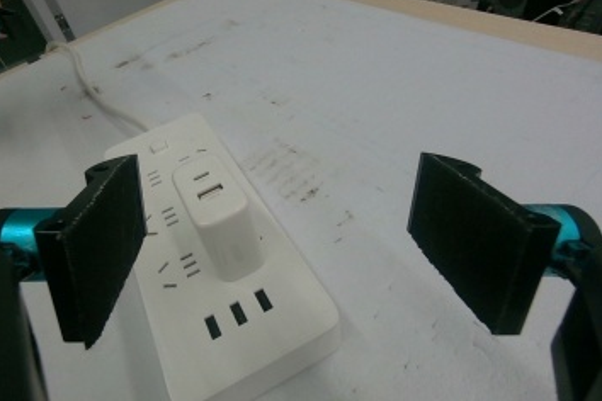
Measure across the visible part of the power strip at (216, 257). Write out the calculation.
True span ≈ 8.8 cm
Edge pixels: (137, 280), (288, 237)
Span in pixels = √((288 − 137)² + (280 − 237)²) = 157 px
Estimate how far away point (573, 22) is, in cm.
124.7
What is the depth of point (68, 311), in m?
0.076
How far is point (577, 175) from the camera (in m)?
0.232
